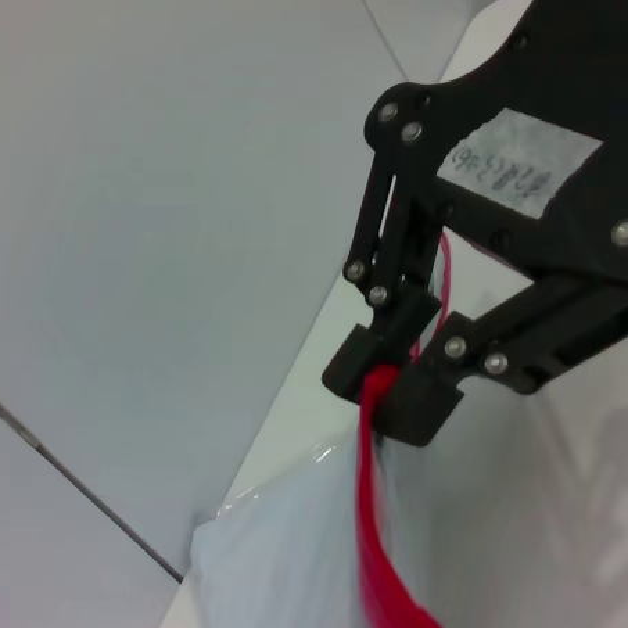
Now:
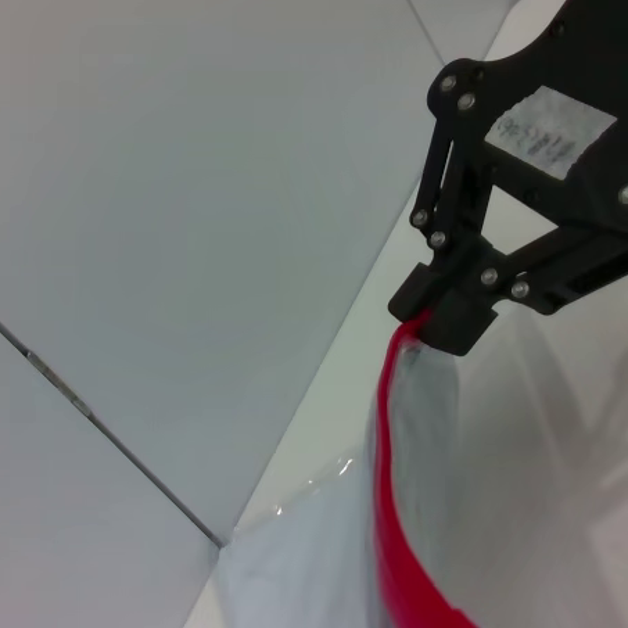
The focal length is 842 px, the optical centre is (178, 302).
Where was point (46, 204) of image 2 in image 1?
out of view
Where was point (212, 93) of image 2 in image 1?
[166, 106]
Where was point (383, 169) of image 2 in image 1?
[344, 182]
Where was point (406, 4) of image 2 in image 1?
[366, 13]
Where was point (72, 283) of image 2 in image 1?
[18, 307]
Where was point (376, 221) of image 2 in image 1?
[338, 235]
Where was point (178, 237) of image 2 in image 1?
[131, 256]
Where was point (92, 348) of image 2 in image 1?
[40, 376]
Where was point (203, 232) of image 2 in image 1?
[157, 250]
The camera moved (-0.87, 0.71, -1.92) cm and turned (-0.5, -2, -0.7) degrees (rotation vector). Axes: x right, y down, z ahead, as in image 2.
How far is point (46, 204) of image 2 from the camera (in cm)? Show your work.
Same point in image 1: out of view, so can't triangulate
Estimated depth ~ 39.1 cm
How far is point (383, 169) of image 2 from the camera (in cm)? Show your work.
Same point in image 1: (344, 182)
Lens distortion: small
Corrected for the turn = (344, 182) rotated by (0.5, 2, 0.7) degrees = (377, 176)
Disparity in y = 176 - 169 = 7 px, too small to triangulate
Estimated depth ~ 56.8 cm
